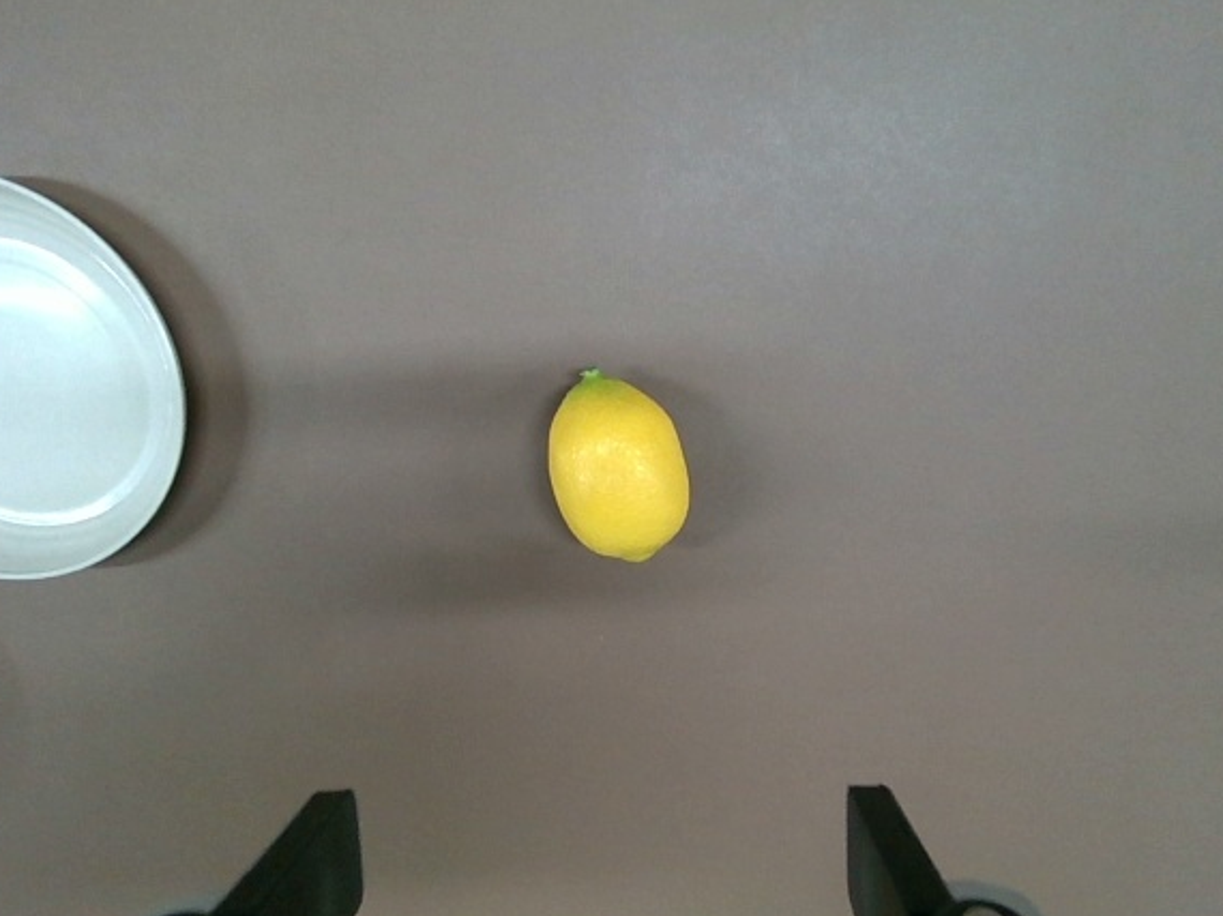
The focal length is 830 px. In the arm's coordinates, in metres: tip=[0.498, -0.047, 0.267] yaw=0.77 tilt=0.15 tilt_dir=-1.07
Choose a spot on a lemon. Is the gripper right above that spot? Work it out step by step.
Lemon: at (619, 470)
Going straight down, the gripper lands at: (649, 506)
Offset right in the image: about -0.013 m
Offset up in the image: about 0.017 m
Image right, in the arm's axes = (cos(yaw), sin(yaw)) = (cos(0.77), sin(0.77)) = (0.718, 0.696)
Image up, in the arm's axes = (-sin(yaw), cos(yaw)) = (-0.696, 0.718)
Move = offset right * image right + offset up * image up = -0.013 * (0.718, 0.696) + 0.017 * (-0.696, 0.718) = (-0.021, 0.003) m
New position = tip + move = (0.498, -0.047) + (-0.021, 0.003) = (0.477, -0.044) m
Length of the move = sqrt((-0.021)^2 + 0.003^2) = 0.021 m
Lined up (within 0.02 m)? 0.021 >= 0.02, so no
